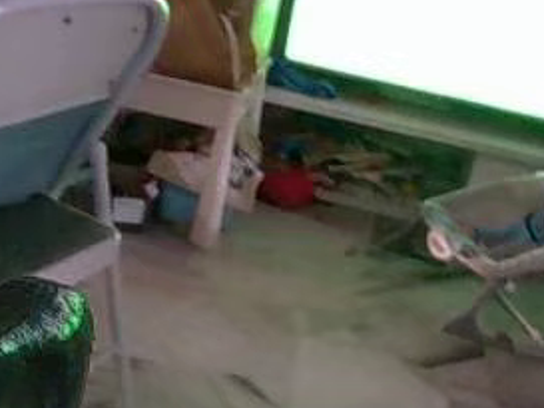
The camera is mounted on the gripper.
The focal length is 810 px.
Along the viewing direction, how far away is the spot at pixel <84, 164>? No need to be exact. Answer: Approximately 115cm.
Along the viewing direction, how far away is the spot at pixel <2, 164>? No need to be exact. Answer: Approximately 100cm.
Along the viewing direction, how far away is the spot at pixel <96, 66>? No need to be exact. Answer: Approximately 98cm.
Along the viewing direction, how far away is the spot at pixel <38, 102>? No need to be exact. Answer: Approximately 94cm.
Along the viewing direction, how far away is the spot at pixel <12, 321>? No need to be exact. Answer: Approximately 8cm.
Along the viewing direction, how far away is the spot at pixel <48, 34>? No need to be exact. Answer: Approximately 85cm.
